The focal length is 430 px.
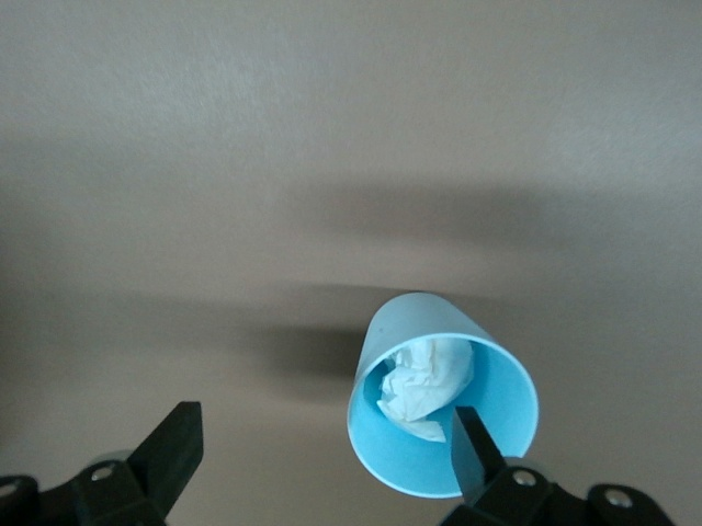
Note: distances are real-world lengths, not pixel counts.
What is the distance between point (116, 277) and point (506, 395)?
0.216m

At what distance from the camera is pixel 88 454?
271 mm

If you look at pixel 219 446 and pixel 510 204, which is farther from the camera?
pixel 219 446

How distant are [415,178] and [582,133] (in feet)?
0.296

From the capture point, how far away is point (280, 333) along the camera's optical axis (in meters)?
0.249

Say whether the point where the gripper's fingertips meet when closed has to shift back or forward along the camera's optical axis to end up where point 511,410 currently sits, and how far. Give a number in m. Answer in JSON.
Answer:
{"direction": "forward", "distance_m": 0.021}

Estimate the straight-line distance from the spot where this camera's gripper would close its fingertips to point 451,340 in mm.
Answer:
80

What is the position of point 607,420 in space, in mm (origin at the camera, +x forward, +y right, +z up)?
(262, 157, -95)

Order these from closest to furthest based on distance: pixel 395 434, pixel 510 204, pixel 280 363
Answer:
pixel 395 434, pixel 510 204, pixel 280 363

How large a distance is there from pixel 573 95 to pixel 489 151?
0.162 ft

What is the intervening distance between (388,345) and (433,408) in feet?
0.201

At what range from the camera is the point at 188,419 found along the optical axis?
140 mm

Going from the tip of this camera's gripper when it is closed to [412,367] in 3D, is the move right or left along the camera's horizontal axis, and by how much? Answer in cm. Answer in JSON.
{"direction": "right", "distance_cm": 3.9}

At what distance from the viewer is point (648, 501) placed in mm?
97

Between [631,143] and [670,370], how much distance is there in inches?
5.48

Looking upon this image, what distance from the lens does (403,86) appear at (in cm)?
21.5

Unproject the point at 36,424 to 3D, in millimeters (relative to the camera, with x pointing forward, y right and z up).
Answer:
(266, -200, -99)

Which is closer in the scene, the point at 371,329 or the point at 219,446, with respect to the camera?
the point at 371,329

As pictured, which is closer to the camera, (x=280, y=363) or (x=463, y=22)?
(x=463, y=22)

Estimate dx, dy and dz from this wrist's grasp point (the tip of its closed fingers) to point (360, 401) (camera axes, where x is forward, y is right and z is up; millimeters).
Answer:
(29, 13, 1)

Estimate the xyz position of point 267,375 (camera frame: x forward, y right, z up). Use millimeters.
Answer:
(256, -53, -65)

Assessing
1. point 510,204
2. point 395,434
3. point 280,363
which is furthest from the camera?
point 280,363

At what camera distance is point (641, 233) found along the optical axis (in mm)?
233

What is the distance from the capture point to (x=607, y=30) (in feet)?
0.684

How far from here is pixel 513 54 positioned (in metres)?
0.212

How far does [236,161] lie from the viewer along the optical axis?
8.86 inches

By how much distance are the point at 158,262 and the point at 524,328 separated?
214 millimetres
